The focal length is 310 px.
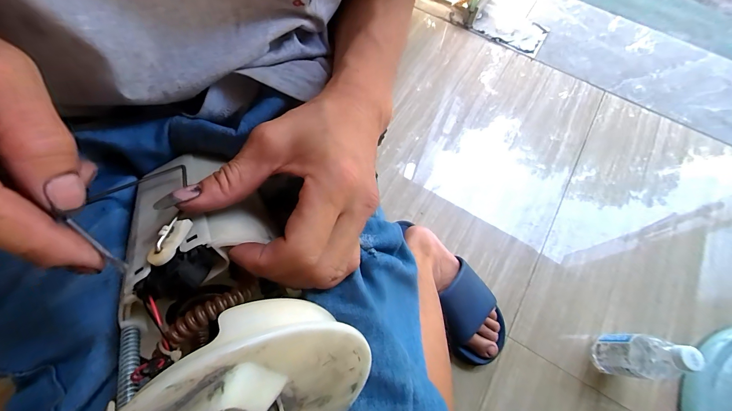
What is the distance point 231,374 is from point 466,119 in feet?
2.438

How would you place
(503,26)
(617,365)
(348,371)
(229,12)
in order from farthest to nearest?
(503,26) → (617,365) → (229,12) → (348,371)

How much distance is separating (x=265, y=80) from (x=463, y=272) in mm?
424

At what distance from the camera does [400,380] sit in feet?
0.638

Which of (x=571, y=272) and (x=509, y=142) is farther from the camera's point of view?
(x=509, y=142)

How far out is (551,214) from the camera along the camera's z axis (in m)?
0.639

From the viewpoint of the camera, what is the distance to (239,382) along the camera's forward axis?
0.112 metres

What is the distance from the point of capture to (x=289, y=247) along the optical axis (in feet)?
0.498

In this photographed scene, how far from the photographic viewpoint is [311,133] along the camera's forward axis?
7.13 inches

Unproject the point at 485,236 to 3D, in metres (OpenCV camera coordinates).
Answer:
(0.238, 0.061, 0.621)

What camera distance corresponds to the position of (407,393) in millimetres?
192

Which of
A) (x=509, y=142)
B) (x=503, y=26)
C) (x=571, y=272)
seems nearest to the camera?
(x=571, y=272)

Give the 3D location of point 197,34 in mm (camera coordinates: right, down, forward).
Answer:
(-116, -118, 216)

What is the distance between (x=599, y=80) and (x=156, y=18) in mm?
981

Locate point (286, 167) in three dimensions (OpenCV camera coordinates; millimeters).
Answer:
(-45, -21, 178)

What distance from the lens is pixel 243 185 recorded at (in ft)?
0.590

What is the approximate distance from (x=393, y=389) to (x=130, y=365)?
0.142 m

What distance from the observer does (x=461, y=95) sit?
77.1 centimetres

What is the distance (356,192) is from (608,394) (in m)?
0.608

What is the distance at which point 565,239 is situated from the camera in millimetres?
618

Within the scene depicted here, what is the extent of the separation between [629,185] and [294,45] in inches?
30.28

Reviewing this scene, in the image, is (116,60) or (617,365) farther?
(617,365)

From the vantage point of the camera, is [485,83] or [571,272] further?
[485,83]
